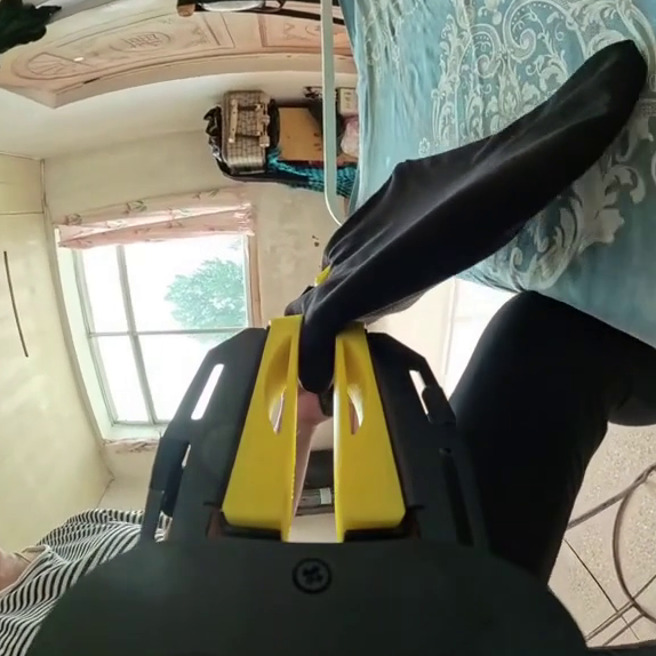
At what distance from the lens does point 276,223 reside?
3.585 meters

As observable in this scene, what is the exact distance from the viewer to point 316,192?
135.33 inches

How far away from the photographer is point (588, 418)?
0.253 meters

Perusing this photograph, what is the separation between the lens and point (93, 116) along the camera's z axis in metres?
2.069

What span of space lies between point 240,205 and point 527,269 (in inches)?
137.68

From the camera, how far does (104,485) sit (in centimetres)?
406.7

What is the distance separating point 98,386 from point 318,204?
166.14 inches

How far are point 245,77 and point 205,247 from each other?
2.146 m

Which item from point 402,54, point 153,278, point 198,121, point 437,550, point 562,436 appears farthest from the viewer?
point 153,278

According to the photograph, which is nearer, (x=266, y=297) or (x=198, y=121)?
(x=198, y=121)

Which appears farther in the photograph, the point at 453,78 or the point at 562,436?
the point at 453,78

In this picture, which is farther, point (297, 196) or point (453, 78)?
point (297, 196)

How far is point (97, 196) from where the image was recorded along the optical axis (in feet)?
10.041

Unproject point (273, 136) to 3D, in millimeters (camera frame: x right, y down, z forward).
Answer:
(-449, -1640, 2456)

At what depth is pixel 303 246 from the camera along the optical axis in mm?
3746

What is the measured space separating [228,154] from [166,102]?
0.806 metres

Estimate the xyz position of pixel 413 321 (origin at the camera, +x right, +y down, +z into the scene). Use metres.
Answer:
(0.624, -0.047, 2.313)

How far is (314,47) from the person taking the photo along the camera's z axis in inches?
69.44

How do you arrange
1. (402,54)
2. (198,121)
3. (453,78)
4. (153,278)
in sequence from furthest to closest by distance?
(153,278), (198,121), (402,54), (453,78)

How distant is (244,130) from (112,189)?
2015mm

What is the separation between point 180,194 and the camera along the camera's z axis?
322.3 cm

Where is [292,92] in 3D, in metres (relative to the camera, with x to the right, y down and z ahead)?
(-0.281, -1.994, 2.291)

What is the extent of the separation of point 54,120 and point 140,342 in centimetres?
304.2
